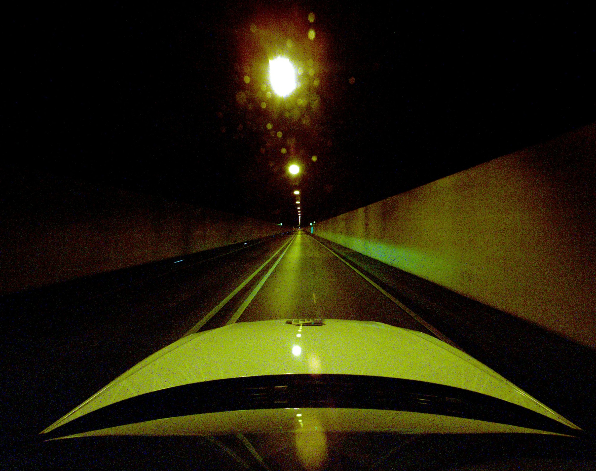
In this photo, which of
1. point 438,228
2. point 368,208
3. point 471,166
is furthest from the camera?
point 368,208

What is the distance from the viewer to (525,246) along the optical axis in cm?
359

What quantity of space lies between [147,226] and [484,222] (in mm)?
10774

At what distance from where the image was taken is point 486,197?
4.37 metres

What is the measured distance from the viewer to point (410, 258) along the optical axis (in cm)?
748

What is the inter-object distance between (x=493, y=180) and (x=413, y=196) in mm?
3097

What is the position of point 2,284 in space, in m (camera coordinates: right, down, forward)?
(-6.07, 0.98, 5.10)

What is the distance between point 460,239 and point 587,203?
2365mm

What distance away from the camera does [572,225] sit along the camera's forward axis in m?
2.94

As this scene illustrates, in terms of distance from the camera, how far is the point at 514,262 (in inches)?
148

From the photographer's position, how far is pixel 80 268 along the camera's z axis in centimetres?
683

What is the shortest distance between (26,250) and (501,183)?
31.8 feet

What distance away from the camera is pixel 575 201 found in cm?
291

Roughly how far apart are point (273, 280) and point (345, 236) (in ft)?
40.2

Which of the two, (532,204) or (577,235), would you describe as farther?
(532,204)

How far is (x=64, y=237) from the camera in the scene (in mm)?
6338

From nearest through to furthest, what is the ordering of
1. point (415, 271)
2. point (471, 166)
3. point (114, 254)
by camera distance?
point (471, 166) < point (415, 271) < point (114, 254)

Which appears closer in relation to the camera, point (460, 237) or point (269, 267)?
point (460, 237)

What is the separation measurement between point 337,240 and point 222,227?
10377 millimetres

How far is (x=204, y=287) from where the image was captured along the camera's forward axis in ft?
21.3

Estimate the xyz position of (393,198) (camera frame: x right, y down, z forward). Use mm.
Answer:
(3598, -1380, 8961)

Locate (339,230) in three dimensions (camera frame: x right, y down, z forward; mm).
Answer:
(3786, -457, 21542)

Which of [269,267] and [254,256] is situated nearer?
[269,267]
